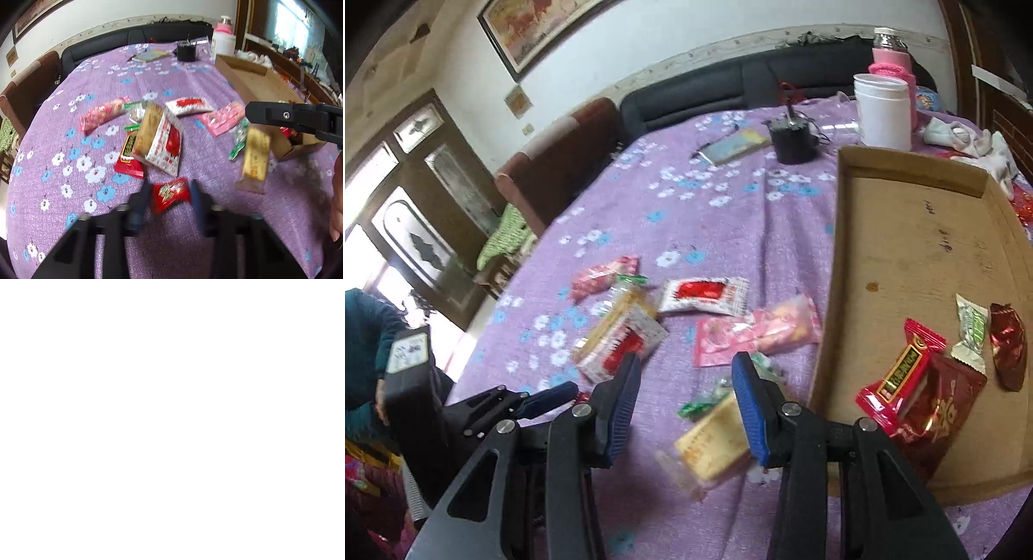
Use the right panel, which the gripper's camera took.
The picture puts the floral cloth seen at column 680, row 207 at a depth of 33 centimetres.
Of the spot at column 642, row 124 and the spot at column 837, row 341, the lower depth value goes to the spot at column 837, row 341.
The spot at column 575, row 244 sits 38 centimetres from the camera.
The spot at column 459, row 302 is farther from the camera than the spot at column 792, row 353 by 202 centimetres.
